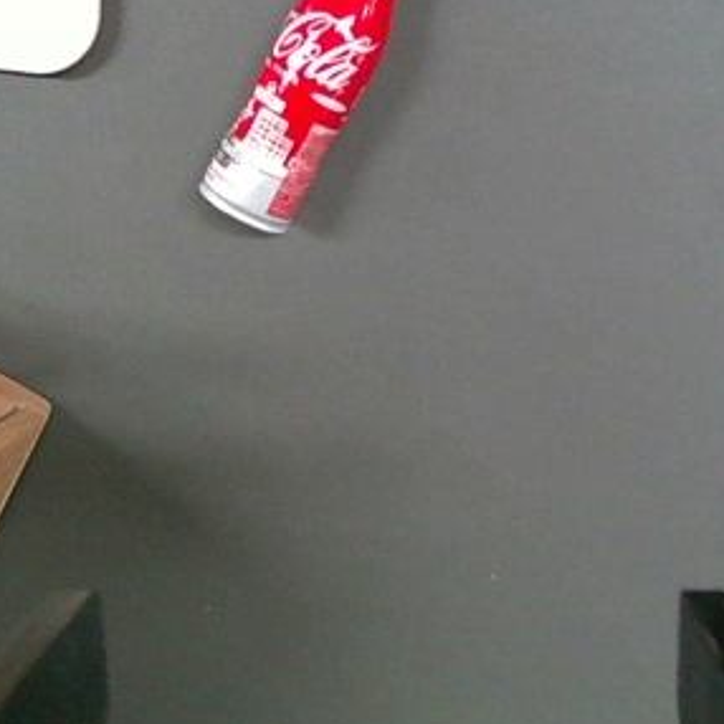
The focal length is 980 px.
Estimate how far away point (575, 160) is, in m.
0.547
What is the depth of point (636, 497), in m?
0.584
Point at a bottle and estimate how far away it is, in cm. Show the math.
Position in the image: (320, 64)
Endpoints: (278, 33), (368, 80)
Size in the image = √((368 − 278)² + (80 − 33)²) = 102 px
Physical size ≈ 5.1 cm
Depth = focal length × physical size / size in the image = 980 × 5.1 / 102 = 49.0 cm
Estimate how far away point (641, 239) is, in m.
0.554
